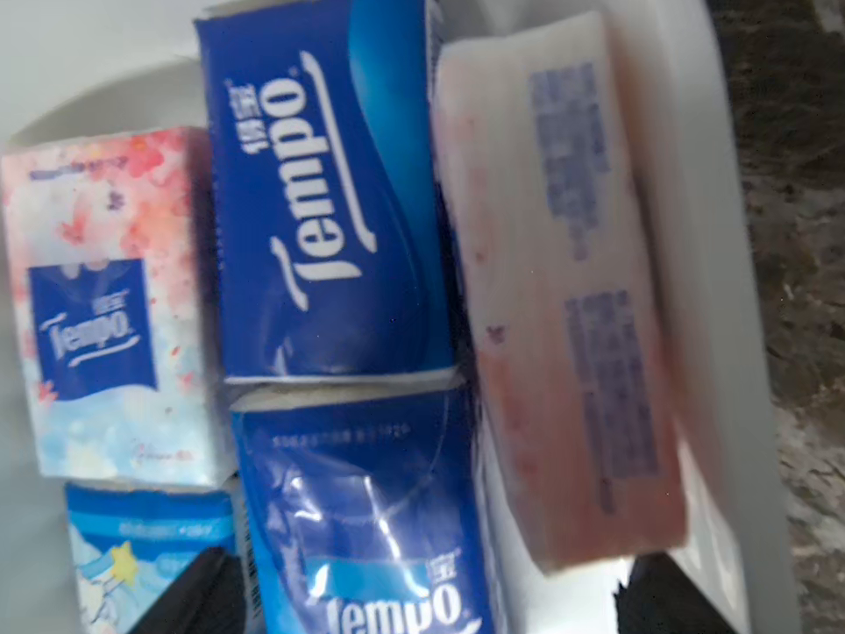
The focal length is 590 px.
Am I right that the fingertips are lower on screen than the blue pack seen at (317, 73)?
yes
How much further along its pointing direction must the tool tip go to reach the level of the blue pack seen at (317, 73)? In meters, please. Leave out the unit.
0.052
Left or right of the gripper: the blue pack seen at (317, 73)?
left
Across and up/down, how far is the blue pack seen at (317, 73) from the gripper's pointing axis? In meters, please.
left: 0.021, then up: 0.062
